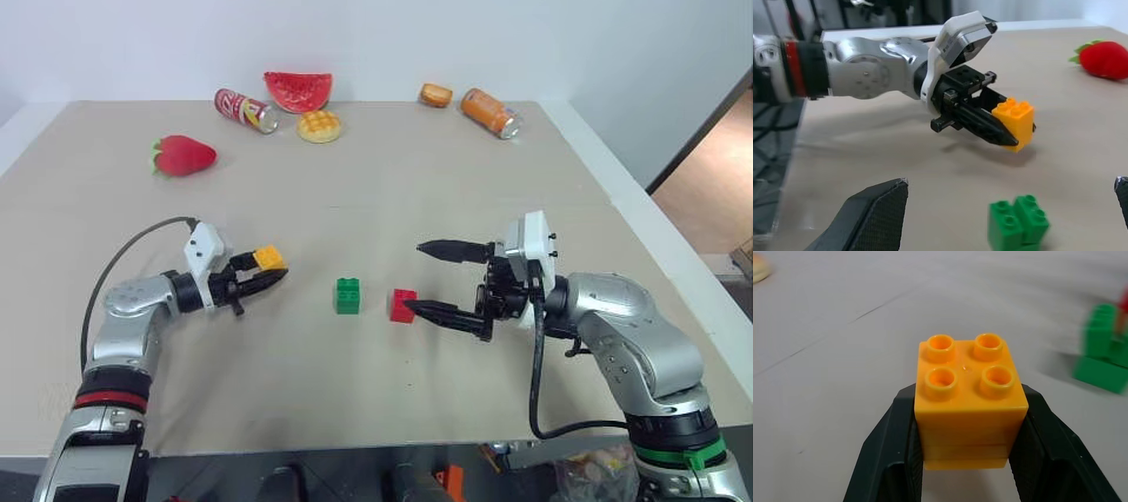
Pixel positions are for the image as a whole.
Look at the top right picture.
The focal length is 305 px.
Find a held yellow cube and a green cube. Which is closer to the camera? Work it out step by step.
Held yellow cube: at (1016, 122), depth ~ 28.5 cm
Green cube: at (1018, 228), depth ~ 20.1 cm
Depths: 20.1 < 28.5
Closer: green cube
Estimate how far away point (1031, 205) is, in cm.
21.7
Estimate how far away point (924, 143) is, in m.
0.349
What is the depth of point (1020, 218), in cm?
21.4
